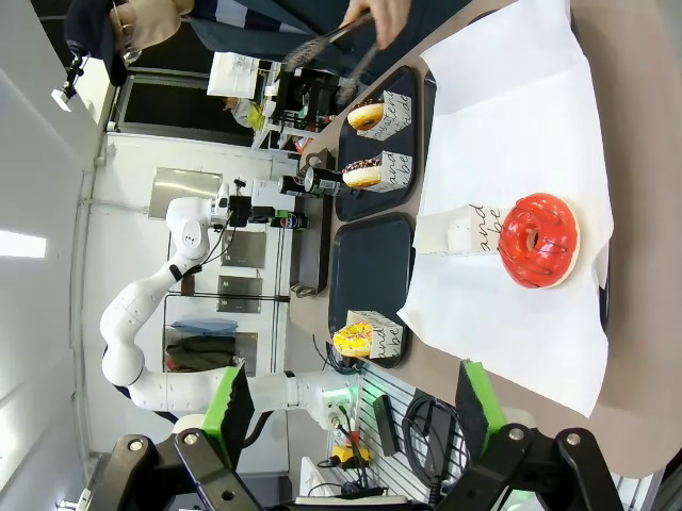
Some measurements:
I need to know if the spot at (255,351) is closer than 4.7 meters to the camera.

yes

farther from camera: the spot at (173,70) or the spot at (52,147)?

the spot at (173,70)

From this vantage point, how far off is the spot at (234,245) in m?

3.4 meters

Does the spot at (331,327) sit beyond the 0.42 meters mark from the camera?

yes

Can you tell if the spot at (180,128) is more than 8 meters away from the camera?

no

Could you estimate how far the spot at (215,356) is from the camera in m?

3.3 meters

